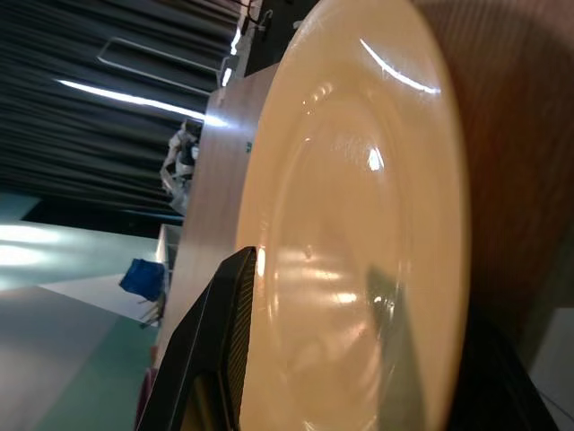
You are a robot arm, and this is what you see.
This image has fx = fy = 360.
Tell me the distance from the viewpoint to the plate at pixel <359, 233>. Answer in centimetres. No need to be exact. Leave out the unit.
14
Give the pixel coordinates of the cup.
not in view
